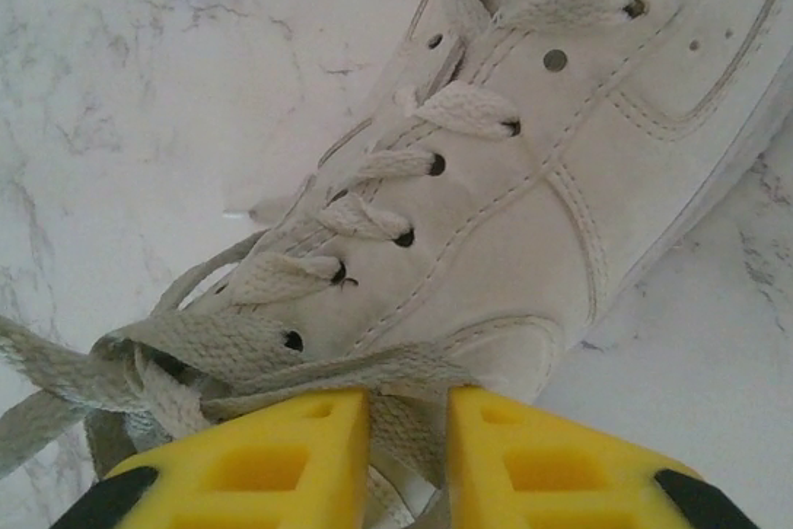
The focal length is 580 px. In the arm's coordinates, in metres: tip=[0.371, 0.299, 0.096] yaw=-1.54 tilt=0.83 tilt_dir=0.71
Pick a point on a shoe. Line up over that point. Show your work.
Shoe: pixel (633, 5)
Going straight down, the gripper lands at: (408, 412)
Offset right in the picture ~ 0.037 m
Offset up in the picture ~ 0.064 m
Picture right, in the arm's axes = (cos(yaw), sin(yaw)) = (cos(-1.54), sin(-1.54)) = (0.031, -1.000)
Picture up, in the arm's axes = (-sin(yaw), cos(yaw)) = (1.000, 0.031)
Move = offset right * picture right + offset up * picture up = 0.037 * (0.031, -1.000) + 0.064 * (1.000, 0.031) = (0.065, -0.035) m
New position = tip + move = (0.371, 0.299) + (0.065, -0.035) = (0.436, 0.264) m
Length of the move = sqrt(0.065**2 + (-0.035)**2) = 0.074 m
Lined up already (within 0.02 m)? 0.074 >= 0.02, so no
